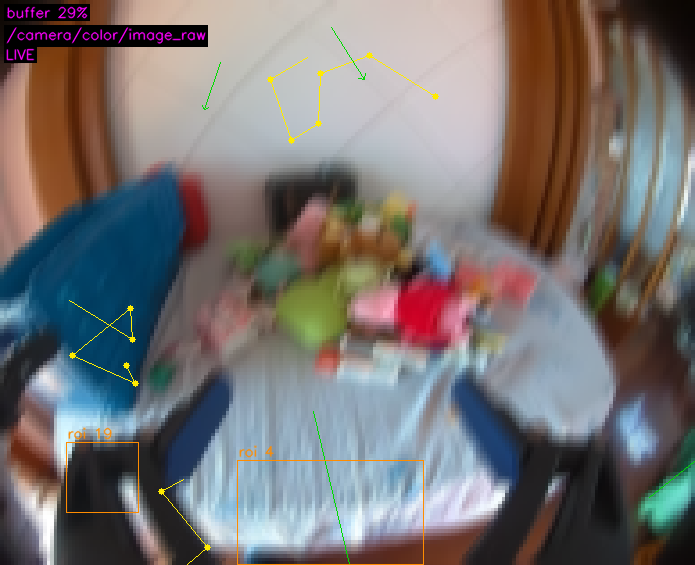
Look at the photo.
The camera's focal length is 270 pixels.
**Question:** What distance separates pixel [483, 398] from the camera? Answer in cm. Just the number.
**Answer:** 8.4

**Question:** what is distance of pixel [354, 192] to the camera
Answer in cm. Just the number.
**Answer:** 78.1

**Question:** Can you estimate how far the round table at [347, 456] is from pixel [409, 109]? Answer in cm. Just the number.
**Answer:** 98.2

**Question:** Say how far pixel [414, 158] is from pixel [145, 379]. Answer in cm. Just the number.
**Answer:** 102.5

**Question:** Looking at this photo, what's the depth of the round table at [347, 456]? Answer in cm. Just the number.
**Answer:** 32.1

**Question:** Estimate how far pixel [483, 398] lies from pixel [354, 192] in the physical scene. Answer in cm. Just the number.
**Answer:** 78.4

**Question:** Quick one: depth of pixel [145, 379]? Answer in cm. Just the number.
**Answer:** 39.7

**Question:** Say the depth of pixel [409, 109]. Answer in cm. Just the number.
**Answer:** 74.1

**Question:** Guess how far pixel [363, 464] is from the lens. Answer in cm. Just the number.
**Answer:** 31.0

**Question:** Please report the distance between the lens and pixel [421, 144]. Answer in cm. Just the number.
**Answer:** 82.4

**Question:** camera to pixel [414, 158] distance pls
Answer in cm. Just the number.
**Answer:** 85.6

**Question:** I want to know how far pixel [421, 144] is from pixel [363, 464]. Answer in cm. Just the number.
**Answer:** 96.5

